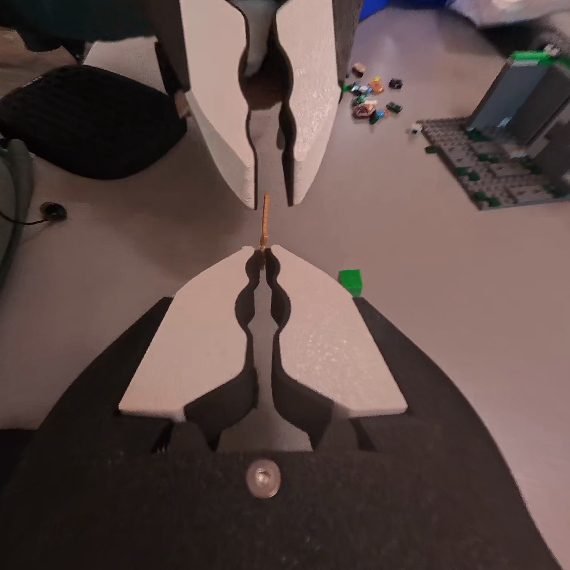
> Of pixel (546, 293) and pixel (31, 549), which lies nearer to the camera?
Pretty sure it's pixel (31, 549).
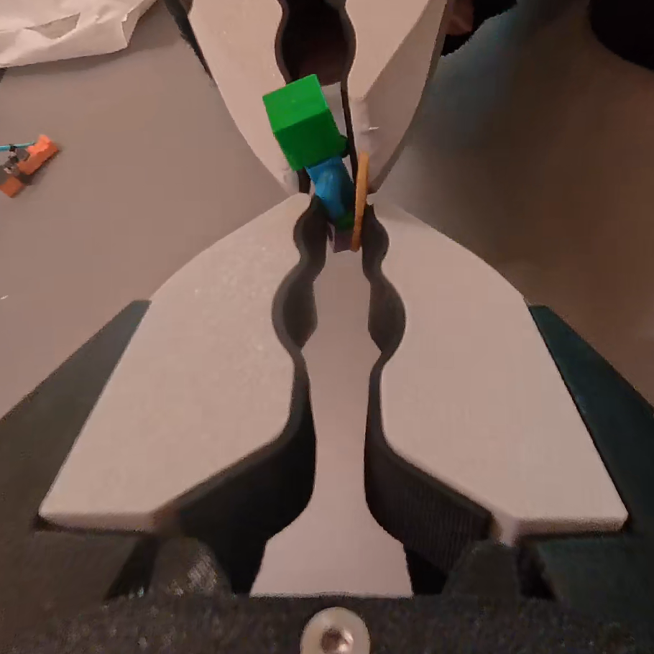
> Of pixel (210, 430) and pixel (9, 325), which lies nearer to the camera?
Pretty sure it's pixel (210, 430).
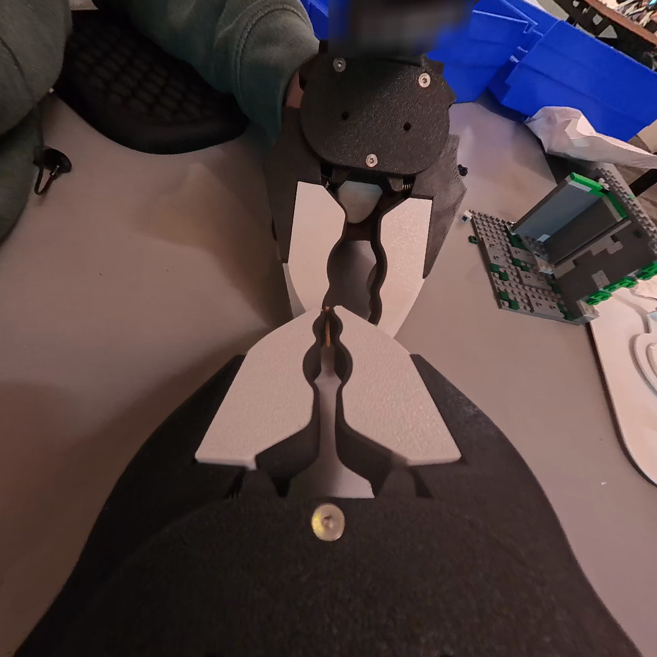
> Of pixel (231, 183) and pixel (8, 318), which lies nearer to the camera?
Pretty sure it's pixel (8, 318).
